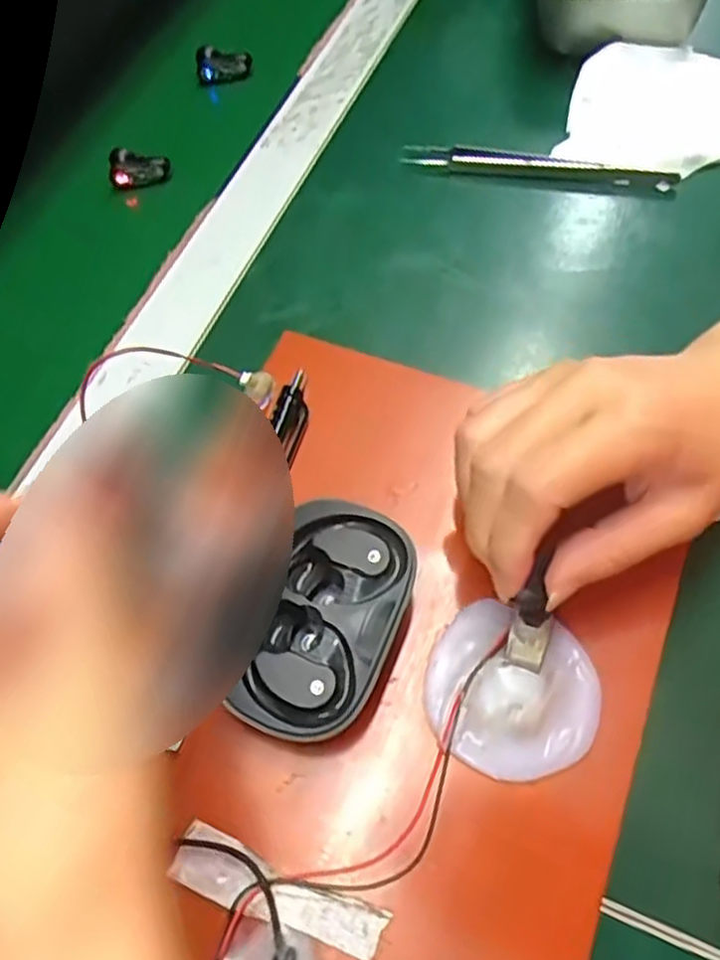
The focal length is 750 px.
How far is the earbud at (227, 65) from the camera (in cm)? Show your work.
Edge pixels: (196, 65), (252, 65)
Physical span parallel to the image plane ~ 3.6 cm
Span in pixels = 252 - 196 = 56 px
Depth = focal length * physical span / span in pixels = 750 * 3.6 / 56 = 48.2 cm
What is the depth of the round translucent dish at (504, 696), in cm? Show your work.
Edge pixels: (504, 604), (504, 782)
Physical span parallel to the image plane ~ 6.5 cm
Span in pixels = 782 - 604 = 178 px
Depth = focal length * physical span / span in pixels = 750 * 6.5 / 178 = 27.4 cm
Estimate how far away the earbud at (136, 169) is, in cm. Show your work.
Edge pixels: (108, 169), (171, 169)
Physical span parallel to the image plane ~ 3.7 cm
Span in pixels = 171 - 108 = 63 px
Depth = focal length * physical span / span in pixels = 750 * 3.7 / 63 = 44.0 cm
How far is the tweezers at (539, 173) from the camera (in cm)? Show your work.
Edge pixels: (401, 155), (681, 181)
Physical span parallel to the image plane ~ 15.9 cm
Span in pixels = sqrt((681 - 401)**2 + (181 - 155)**2) = 281 px
Depth = focal length * physical span / span in pixels = 750 * 15.9 / 281 = 42.4 cm
